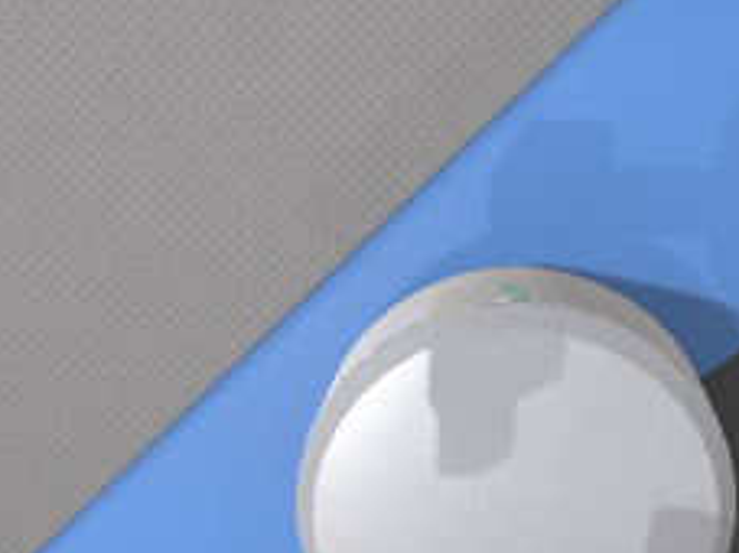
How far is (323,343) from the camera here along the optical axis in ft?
0.774

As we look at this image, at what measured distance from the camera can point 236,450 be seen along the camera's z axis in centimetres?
24.5

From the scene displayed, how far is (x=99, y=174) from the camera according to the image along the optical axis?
3.936 feet

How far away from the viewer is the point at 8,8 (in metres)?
1.167

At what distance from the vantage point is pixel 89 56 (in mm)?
1169
